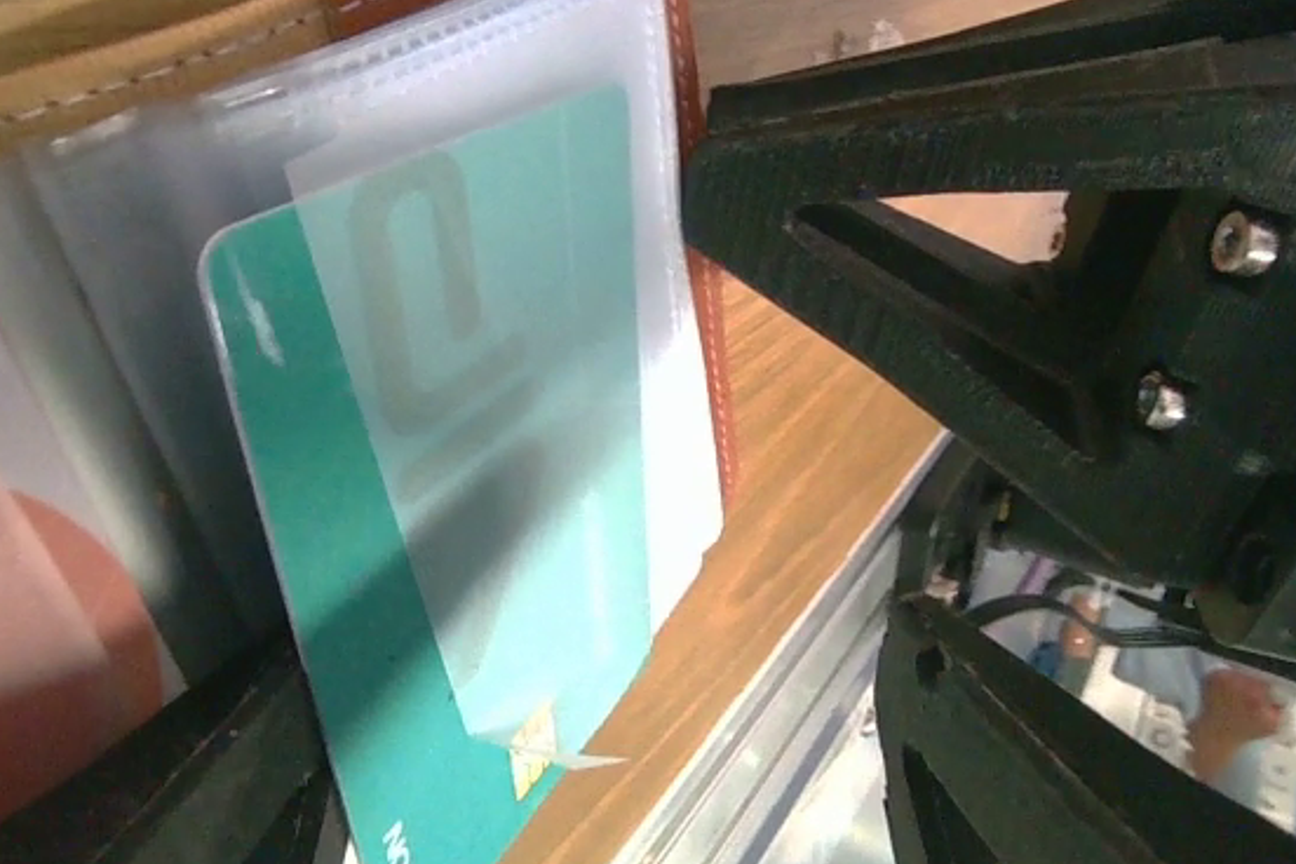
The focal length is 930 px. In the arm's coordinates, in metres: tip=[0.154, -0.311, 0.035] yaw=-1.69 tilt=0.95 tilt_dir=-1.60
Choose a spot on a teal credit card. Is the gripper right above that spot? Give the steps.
Teal credit card: at (428, 322)
Going straight down, the gripper lands at: (502, 601)
Gap right in the picture ≈ -0.006 m
Gap up in the picture ≈ 0.036 m
Picture right, in the arm's axes = (cos(yaw), sin(yaw)) = (cos(-1.69), sin(-1.69)) = (-0.119, -0.993)
Picture up, in the arm's axes = (-sin(yaw), cos(yaw)) = (0.993, -0.119)
Move = gap right × picture right + gap up × picture up = -0.006 × (-0.119, -0.993) + 0.036 × (0.993, -0.119) = (0.036, 0.002) m
Goal = tip + move = (0.154, -0.311) + (0.036, 0.002) = (0.190, -0.309) m
Length of the move = √(0.036² + 0.002²) = 0.036 m
Lined up (within 0.02 m)? 0.036 ≥ 0.02, so no
